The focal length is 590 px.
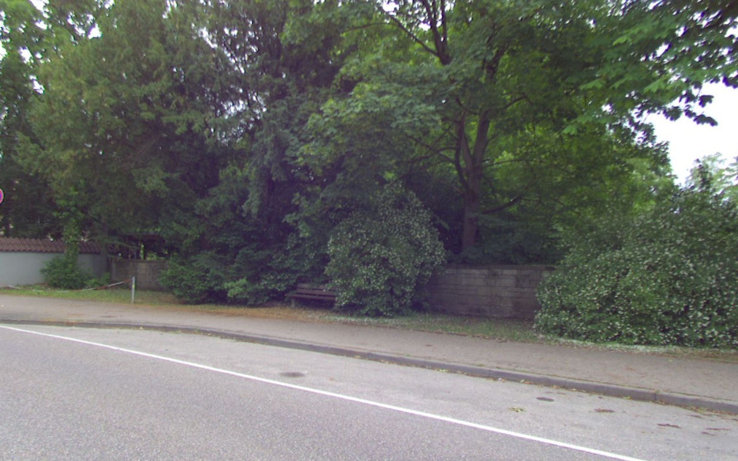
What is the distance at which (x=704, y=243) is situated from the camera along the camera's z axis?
35.6 feet

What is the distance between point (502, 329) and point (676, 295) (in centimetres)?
324

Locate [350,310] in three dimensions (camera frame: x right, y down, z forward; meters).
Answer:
(-0.51, 2.00, 15.32)

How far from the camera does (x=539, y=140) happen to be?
761 inches

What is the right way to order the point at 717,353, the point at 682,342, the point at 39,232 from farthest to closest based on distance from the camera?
the point at 39,232 > the point at 682,342 > the point at 717,353

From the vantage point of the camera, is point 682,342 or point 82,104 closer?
point 682,342

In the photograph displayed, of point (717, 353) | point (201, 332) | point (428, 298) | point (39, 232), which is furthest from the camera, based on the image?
point (39, 232)

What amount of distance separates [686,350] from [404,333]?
15.8 feet

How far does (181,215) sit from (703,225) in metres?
12.7

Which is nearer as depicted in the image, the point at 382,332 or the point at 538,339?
the point at 538,339

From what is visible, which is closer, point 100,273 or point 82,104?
point 82,104

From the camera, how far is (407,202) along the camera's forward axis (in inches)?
664

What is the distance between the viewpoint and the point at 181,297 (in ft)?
54.6

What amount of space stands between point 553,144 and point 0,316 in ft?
57.5

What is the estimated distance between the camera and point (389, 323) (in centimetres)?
1334

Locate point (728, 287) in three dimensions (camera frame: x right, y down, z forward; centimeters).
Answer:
(613, 95, 1084)

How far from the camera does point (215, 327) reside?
38.9 feet

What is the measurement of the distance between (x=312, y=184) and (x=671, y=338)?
36.5 ft

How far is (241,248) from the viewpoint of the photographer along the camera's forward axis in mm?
18594

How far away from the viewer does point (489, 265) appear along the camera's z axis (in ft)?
58.9

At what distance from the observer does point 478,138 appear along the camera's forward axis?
1921 centimetres

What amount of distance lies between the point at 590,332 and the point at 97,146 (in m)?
13.1

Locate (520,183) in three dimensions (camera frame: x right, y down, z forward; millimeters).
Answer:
(5010, -1525, 20373)
